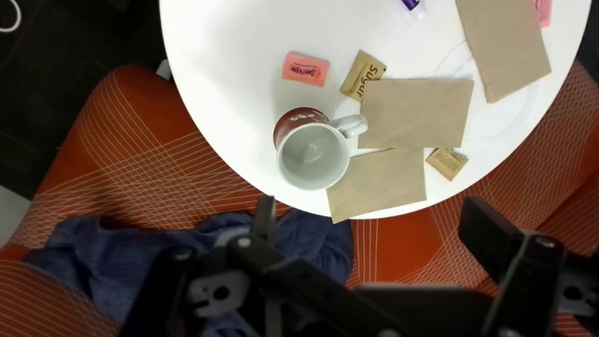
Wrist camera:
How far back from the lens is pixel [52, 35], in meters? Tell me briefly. Along the camera's viewing axis, pixel [52, 35] is 1.084 m out.
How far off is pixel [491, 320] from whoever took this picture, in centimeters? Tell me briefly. The range from the camera to pixel [491, 320] is 7.4 cm.
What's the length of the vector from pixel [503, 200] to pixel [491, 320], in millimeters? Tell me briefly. Between pixel [503, 200] and pixel [491, 320], the distance is 1043 mm.
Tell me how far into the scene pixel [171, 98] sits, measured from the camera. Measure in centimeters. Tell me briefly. From where the picture was taken, pixel [171, 98] is about 77.5 cm away.
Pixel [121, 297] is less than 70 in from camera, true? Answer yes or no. yes
